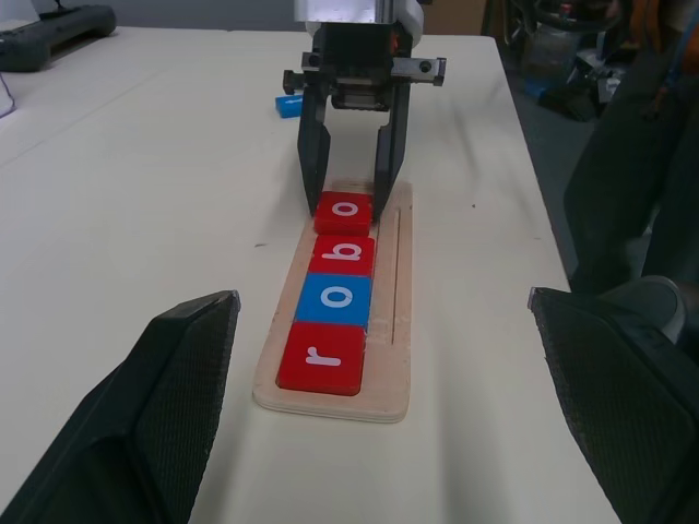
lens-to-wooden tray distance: 166 mm
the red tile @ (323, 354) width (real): 32 mm
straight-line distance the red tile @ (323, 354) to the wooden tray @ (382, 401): 29 mm
